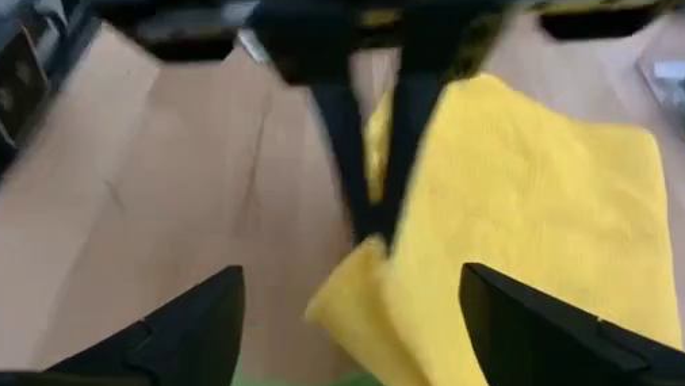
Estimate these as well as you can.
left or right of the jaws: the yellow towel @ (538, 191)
right
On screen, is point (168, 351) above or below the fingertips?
below
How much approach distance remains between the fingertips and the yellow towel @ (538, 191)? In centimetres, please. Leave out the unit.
16.9
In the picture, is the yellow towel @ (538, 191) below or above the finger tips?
above
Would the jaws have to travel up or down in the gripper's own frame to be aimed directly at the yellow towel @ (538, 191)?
down
